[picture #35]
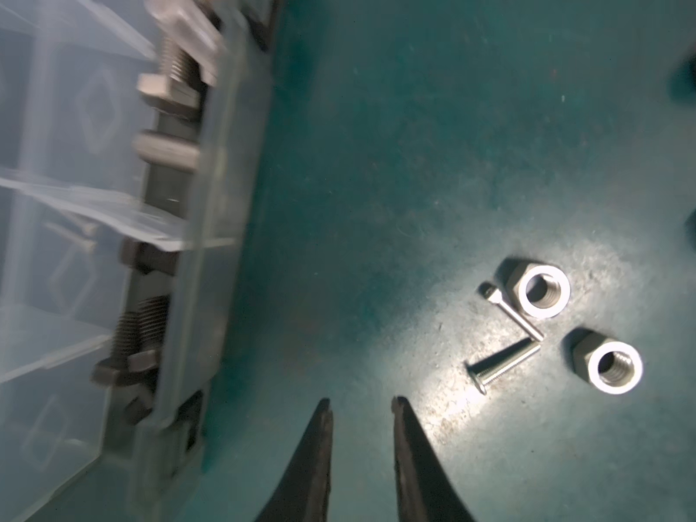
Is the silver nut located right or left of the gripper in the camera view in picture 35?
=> right
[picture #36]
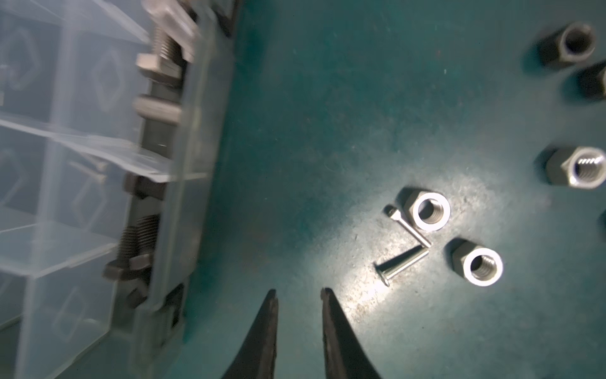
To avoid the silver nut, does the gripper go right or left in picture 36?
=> left
